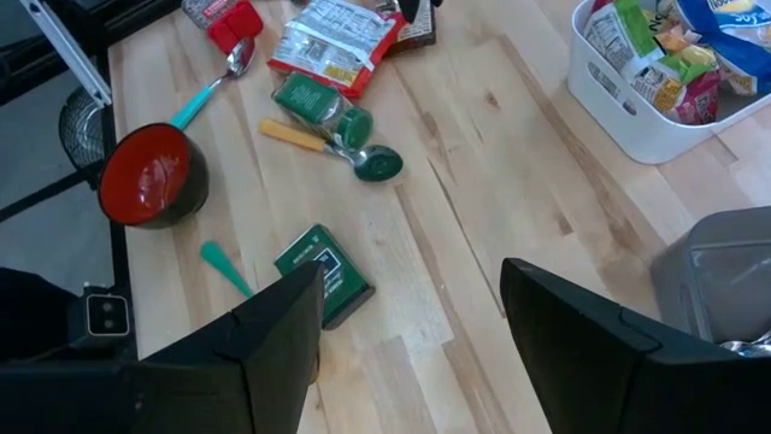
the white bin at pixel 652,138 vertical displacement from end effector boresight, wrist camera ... 5 millimeters up
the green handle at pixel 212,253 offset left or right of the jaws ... 195 millimeters left
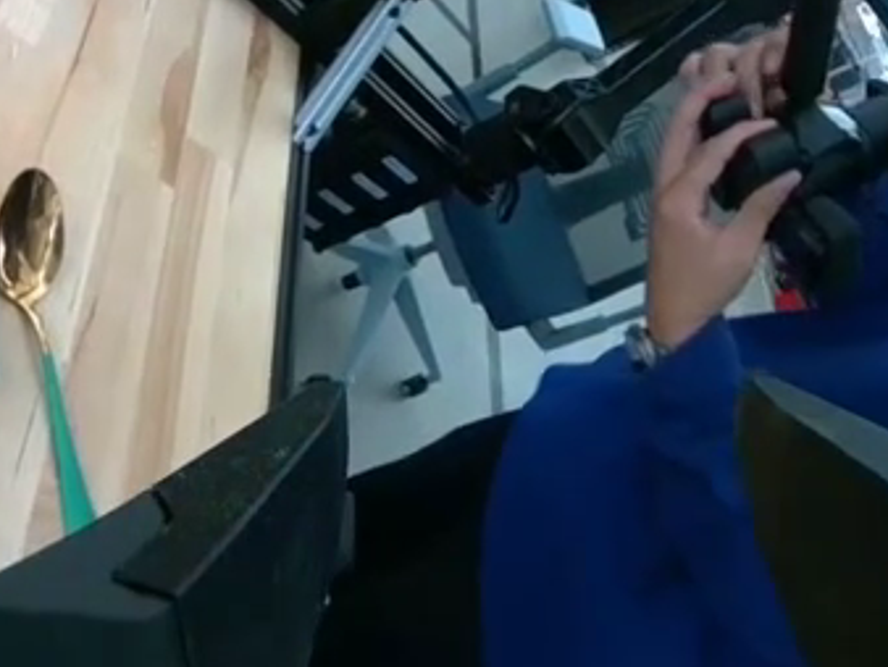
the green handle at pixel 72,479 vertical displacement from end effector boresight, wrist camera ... 182 millimeters down
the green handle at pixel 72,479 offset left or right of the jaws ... 203 millimeters left
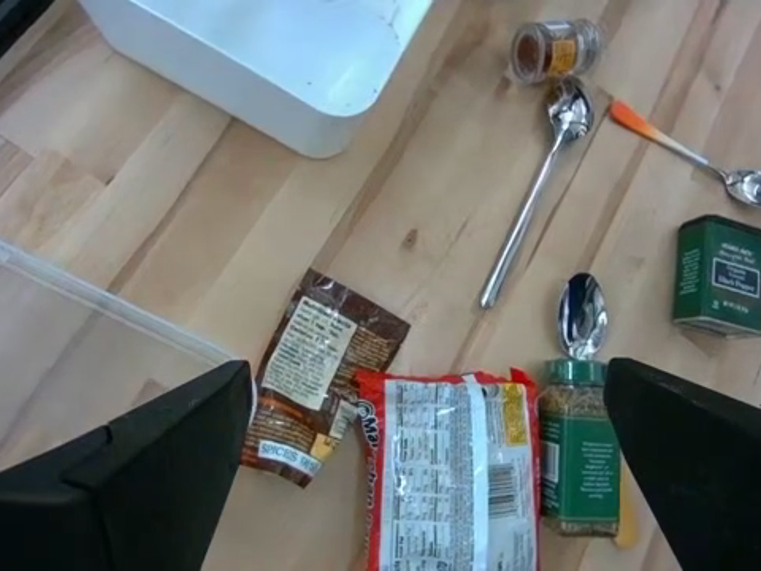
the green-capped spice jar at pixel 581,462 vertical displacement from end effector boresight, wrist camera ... 151 millimeters down
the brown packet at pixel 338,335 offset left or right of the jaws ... 39 millimeters left
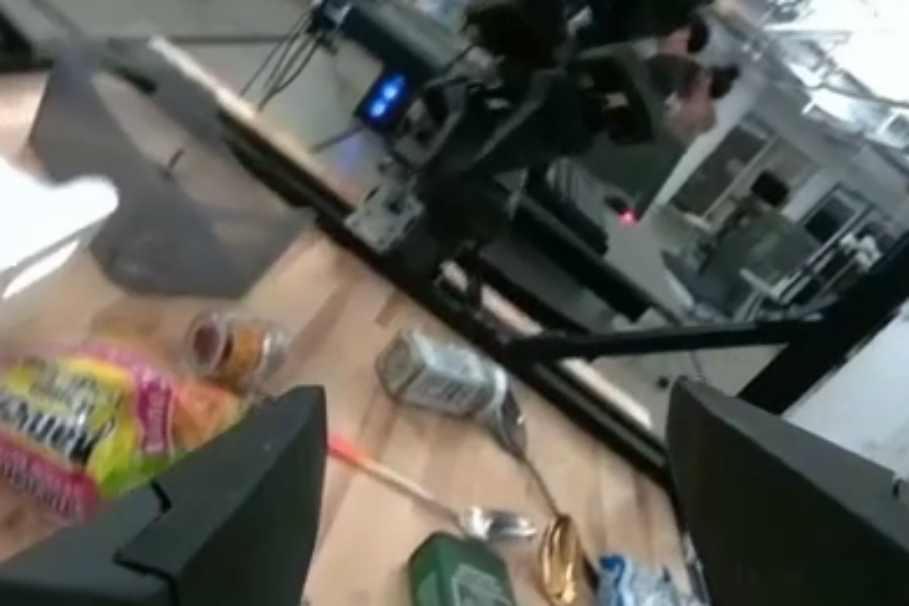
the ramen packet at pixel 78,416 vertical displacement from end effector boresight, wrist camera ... 104 millimeters down
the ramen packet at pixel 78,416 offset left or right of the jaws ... 159 millimeters left
